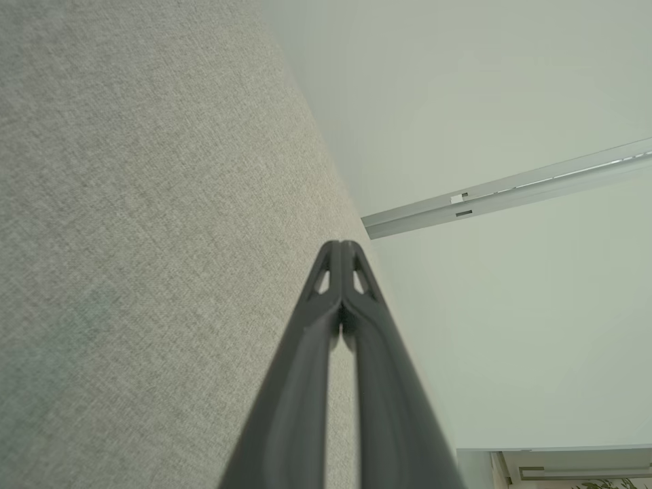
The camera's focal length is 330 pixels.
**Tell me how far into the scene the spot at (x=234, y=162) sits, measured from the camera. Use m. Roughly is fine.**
0.21

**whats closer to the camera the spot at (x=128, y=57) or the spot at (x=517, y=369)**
spot at (x=128, y=57)

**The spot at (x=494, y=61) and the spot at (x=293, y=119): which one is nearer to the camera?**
spot at (x=293, y=119)

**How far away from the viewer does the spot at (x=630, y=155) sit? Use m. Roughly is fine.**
0.58

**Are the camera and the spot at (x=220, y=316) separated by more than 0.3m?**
no

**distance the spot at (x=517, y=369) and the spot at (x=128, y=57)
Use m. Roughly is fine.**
1.13

